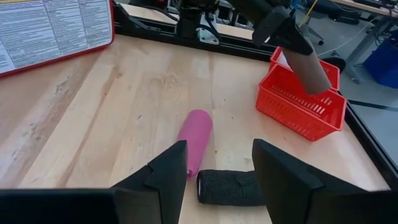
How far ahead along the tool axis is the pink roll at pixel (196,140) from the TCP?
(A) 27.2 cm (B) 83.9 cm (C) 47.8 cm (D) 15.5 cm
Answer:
(D)
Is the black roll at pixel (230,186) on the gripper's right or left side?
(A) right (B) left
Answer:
(A)
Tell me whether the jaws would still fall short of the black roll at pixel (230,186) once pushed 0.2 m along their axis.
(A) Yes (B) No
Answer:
(B)
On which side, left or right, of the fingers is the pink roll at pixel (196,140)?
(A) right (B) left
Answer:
(B)
